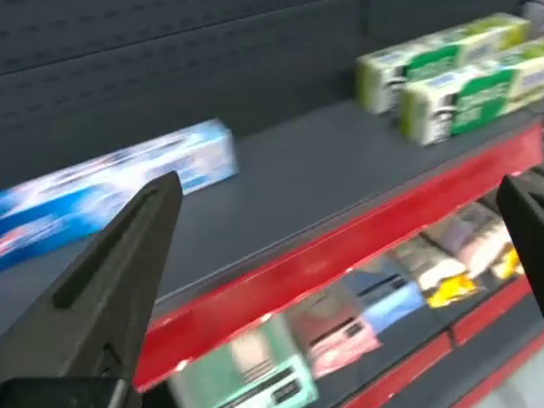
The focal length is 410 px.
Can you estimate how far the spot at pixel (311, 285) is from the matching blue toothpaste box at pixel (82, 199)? 18.8 centimeters
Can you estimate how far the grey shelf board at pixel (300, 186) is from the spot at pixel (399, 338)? 44.5 centimeters
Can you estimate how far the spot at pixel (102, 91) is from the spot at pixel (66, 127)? 5.9 centimeters
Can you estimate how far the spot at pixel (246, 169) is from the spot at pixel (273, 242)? 9.7 centimeters
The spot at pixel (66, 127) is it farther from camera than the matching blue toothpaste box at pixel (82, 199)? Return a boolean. True
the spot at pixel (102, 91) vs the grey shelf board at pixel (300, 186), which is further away The spot at pixel (102, 91)
